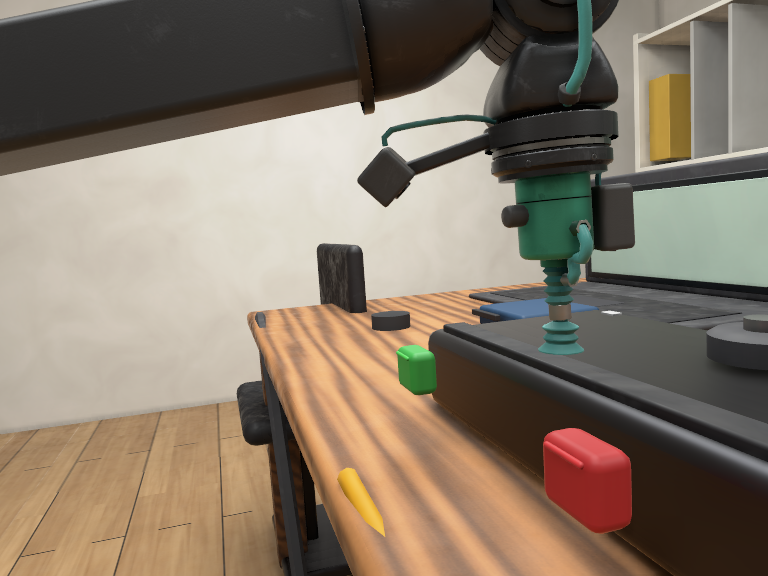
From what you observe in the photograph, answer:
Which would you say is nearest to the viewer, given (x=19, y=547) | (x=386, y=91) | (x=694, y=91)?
(x=386, y=91)

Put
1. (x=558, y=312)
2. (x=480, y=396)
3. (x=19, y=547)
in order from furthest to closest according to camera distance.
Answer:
(x=19, y=547) → (x=480, y=396) → (x=558, y=312)

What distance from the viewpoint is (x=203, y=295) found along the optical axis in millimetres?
3474

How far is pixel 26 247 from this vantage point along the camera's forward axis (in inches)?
125.20

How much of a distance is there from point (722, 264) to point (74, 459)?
284.9 cm

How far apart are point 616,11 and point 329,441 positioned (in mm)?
4478

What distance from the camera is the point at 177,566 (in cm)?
180.3

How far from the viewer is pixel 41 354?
3.246 m

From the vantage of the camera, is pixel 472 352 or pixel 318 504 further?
pixel 318 504

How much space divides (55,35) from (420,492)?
0.422 m

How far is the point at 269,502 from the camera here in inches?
86.33

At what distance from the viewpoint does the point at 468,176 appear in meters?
3.910

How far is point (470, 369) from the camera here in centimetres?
60.9

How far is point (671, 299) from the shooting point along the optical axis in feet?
4.517

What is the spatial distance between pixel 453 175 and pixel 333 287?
7.573 ft

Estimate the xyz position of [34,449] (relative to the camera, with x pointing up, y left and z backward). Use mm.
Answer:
(-834, 1805, -2942)

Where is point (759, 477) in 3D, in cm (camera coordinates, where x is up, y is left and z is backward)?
(-9.7, -19.2, -29.2)

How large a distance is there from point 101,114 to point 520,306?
3.394 feet

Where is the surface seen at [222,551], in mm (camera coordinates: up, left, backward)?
(-866, 531, -1872)

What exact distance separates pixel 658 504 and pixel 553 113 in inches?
9.85

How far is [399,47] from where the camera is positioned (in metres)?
0.273

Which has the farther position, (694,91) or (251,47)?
(694,91)

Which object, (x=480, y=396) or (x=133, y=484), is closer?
(x=480, y=396)
